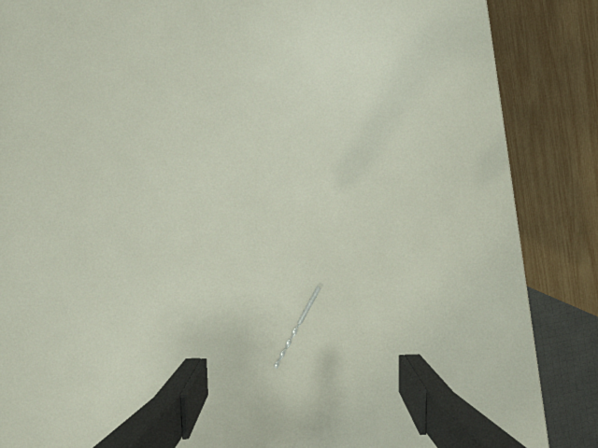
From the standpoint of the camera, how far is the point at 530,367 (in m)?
0.248

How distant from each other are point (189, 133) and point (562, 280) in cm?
81.2

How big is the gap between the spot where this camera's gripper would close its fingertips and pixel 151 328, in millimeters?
144

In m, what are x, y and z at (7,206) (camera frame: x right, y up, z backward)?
(-0.181, 0.011, -0.230)

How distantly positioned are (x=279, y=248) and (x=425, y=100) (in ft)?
0.422

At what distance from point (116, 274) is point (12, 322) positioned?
7.4 cm

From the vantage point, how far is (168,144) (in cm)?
22.8

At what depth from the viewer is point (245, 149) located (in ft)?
0.753

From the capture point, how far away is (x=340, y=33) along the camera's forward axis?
223 mm

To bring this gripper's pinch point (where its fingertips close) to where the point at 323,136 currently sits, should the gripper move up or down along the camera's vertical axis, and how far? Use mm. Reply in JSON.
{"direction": "up", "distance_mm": 108}

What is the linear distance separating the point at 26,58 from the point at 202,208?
13.6cm

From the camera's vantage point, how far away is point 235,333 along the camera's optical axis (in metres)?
0.242

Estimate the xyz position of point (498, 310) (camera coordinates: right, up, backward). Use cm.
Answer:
(13.0, -5.6, -24.3)

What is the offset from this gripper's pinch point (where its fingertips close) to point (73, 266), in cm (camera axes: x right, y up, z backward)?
(-14.4, 2.8, -10.1)

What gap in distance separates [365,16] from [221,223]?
0.153 meters

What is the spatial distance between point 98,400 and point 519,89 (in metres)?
0.873

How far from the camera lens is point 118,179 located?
0.754ft

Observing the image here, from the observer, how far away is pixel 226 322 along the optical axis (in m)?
0.241

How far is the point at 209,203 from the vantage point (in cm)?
23.2

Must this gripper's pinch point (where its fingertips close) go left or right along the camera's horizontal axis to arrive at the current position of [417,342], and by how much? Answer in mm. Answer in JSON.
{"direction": "right", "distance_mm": 76}

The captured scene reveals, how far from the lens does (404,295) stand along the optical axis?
0.241m

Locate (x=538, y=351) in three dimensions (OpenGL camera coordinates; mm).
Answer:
(639, -340, -992)
